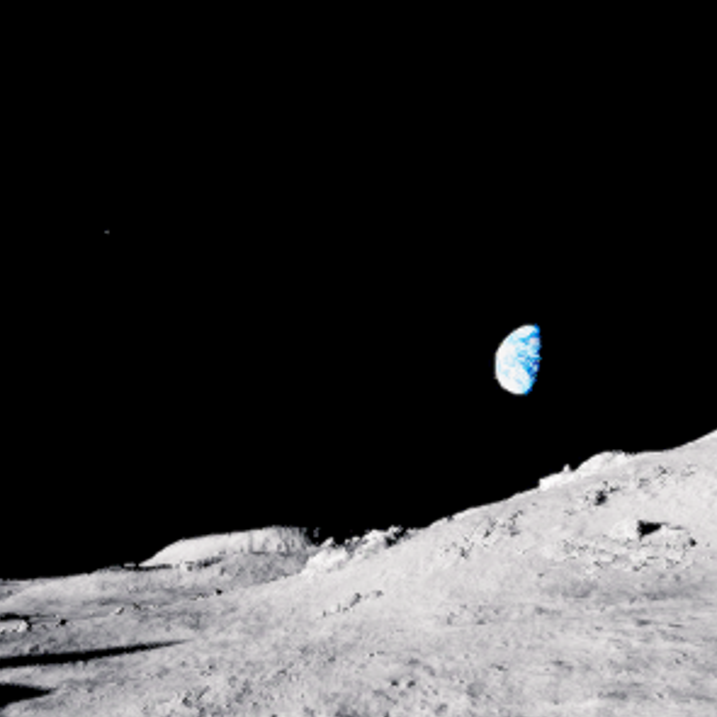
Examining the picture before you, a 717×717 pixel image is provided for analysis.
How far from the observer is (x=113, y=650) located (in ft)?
203

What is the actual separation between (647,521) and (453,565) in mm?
14339

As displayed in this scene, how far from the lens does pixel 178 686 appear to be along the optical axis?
4051 centimetres

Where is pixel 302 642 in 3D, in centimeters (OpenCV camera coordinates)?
(-377, 1965, 4955)

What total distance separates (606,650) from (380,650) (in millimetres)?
14163

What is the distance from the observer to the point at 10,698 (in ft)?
150

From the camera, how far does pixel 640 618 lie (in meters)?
33.5

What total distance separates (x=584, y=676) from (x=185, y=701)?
812 inches

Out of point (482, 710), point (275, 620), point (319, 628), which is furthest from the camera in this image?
point (275, 620)

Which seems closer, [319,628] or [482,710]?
[482,710]

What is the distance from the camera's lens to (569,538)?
181 feet

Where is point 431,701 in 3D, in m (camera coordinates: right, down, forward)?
(2.80, 13.27, 27.84)

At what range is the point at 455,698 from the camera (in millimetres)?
27336

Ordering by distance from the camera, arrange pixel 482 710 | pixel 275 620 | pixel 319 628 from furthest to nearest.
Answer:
pixel 275 620 > pixel 319 628 > pixel 482 710

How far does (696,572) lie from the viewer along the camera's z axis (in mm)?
42591

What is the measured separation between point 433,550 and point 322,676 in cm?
3249

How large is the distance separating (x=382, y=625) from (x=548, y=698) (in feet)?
85.6

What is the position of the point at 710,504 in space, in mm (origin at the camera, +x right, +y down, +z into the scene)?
(23152, 10544, 53124)

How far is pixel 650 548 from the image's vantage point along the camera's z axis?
4825cm

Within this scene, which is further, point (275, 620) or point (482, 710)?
point (275, 620)

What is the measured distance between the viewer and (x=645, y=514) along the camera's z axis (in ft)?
182

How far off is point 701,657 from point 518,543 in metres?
33.9
